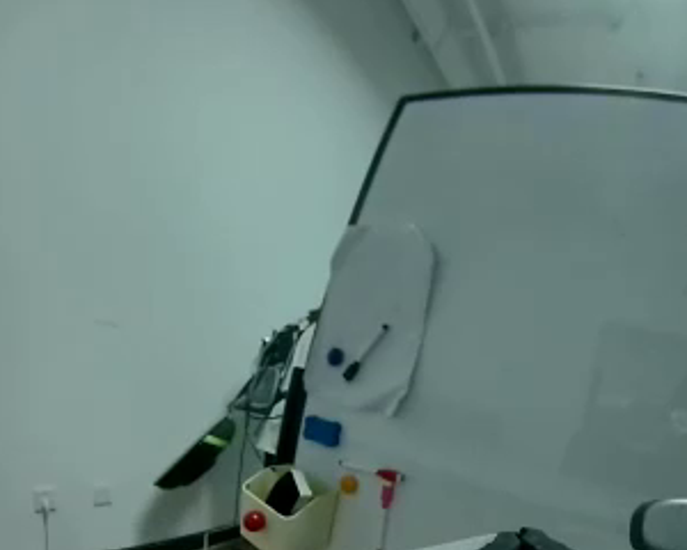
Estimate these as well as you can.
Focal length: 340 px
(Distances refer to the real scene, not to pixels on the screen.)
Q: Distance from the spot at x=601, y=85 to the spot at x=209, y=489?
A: ~220.9 cm
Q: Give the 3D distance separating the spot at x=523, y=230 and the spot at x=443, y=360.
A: ~22.2 cm
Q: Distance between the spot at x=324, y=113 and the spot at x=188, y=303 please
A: ~124.8 cm
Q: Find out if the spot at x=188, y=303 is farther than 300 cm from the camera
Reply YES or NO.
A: NO
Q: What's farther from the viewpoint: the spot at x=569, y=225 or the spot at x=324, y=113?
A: The spot at x=324, y=113
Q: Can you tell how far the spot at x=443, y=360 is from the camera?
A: ~46.3 cm
